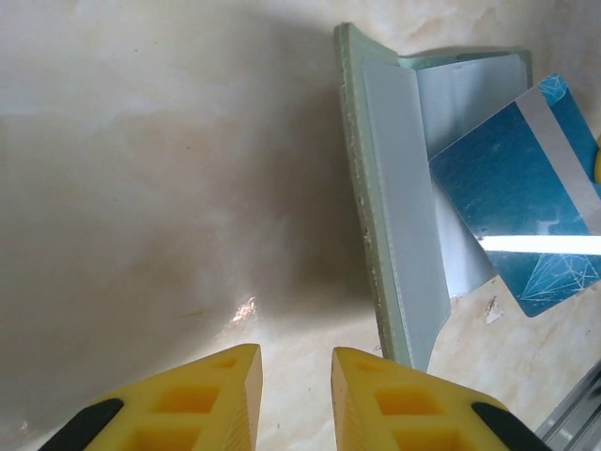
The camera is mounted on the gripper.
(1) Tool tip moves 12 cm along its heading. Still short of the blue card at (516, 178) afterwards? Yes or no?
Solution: No.
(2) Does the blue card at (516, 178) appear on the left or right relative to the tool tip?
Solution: I'd say right.
